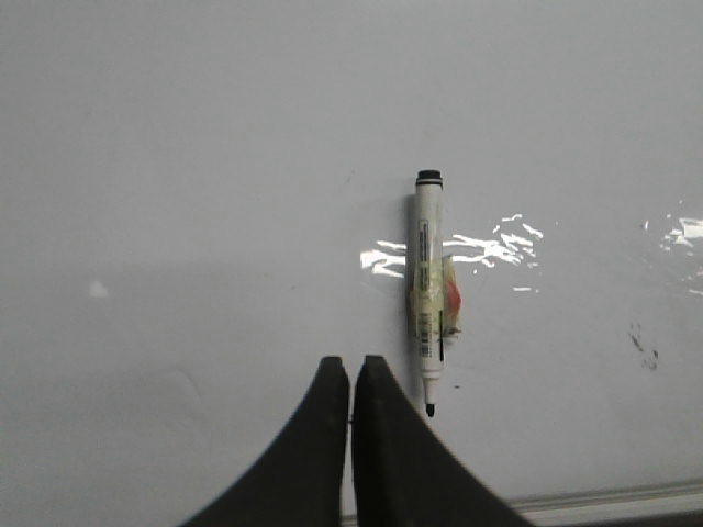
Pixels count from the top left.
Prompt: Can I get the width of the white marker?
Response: ~1.5 cm

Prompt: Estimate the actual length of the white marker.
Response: ~13.6 cm

